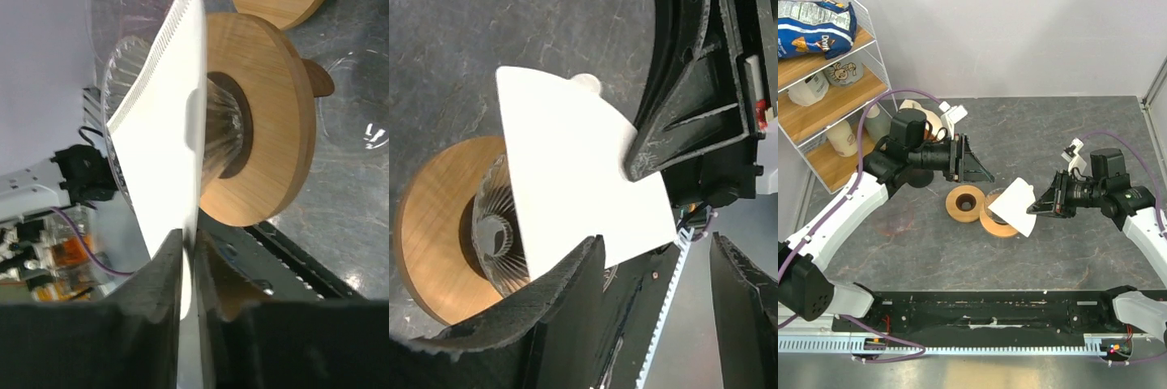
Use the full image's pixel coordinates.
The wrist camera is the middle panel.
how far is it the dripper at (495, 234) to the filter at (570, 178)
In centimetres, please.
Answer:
about 7.2 cm
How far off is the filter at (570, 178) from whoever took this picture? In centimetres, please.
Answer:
about 24.2 cm
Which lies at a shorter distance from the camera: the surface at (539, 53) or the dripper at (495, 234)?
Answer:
the dripper at (495, 234)
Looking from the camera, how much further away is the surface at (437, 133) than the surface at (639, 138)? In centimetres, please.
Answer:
about 15.2 cm
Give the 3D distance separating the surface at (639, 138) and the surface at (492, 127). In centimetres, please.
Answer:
about 22.6 cm
